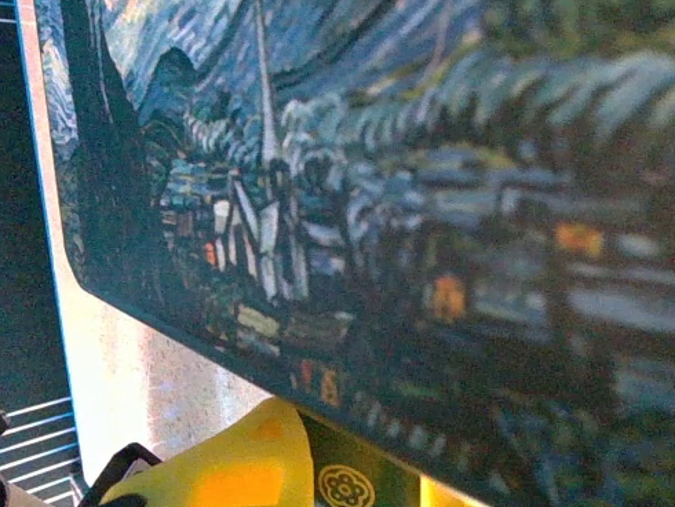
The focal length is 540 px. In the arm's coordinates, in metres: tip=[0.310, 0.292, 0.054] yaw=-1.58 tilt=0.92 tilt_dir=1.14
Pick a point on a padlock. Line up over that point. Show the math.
Padlock: at (360, 504)
Spot straight below the gripper: (525, 367)
Offset right in the picture ≈ 0.009 m (as if seen from straight overhead; perspective puts the point's pixel left of the landing spot)
Offset up in the picture ≈ -0.005 m
Picture right, in the arm's axes = (cos(yaw), sin(yaw)) = (cos(-1.58), sin(-1.58)) = (-0.009, -1.000)
Picture up, in the arm's axes = (-sin(yaw), cos(yaw)) = (1.000, -0.009)
Move = offset right · picture right + offset up · picture up = 0.009 · (-0.009, -1.000) + (-0.005) · (1.000, -0.009) = (-0.005, -0.009) m
New position = tip + move = (0.310, 0.292) + (-0.005, -0.009) = (0.305, 0.283) m
Distance to move = √((-0.005)² + (-0.009)²) = 0.010 m
Lined up before moving (within 0.02 m)? 0.010 < 0.02, so yes
